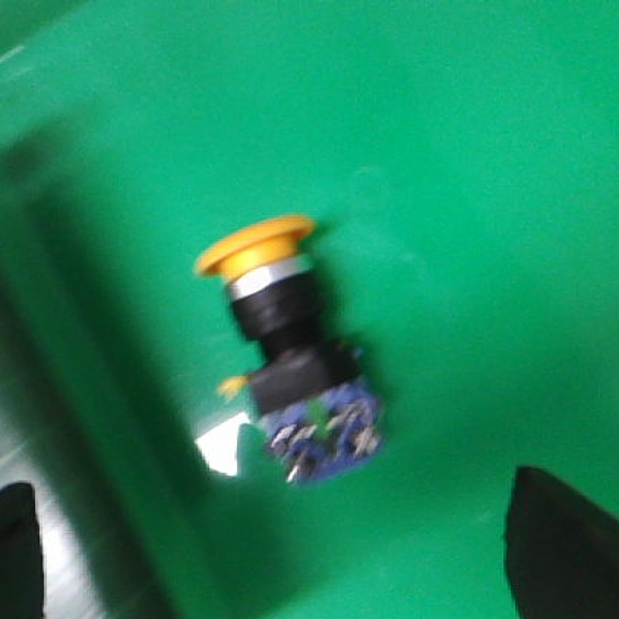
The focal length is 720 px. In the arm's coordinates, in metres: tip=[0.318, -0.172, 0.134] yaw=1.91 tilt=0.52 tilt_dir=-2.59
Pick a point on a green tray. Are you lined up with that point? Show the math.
Green tray: at (515, 171)
Where the gripper would land: (328, 487)
Gap right in the picture ~ 0.065 m
Gap up in the picture ~ 0.102 m
Picture right, in the arm's axes = (cos(yaw), sin(yaw)) = (cos(1.91), sin(1.91)) = (-0.333, 0.943)
Picture up, in the arm's axes = (-sin(yaw), cos(yaw)) = (-0.943, -0.333)
Move = gap right * picture right + gap up * picture up = 0.065 * (-0.333, 0.943) + 0.102 * (-0.943, -0.333) = (-0.118, 0.027) m
New position = tip + move = (0.318, -0.172) + (-0.118, 0.027) = (0.200, -0.145) m
Distance to move = sqrt((-0.118)**2 + 0.027**2) = 0.121 m
Lined up (within 0.02 m)? 0.121 >= 0.02, so no
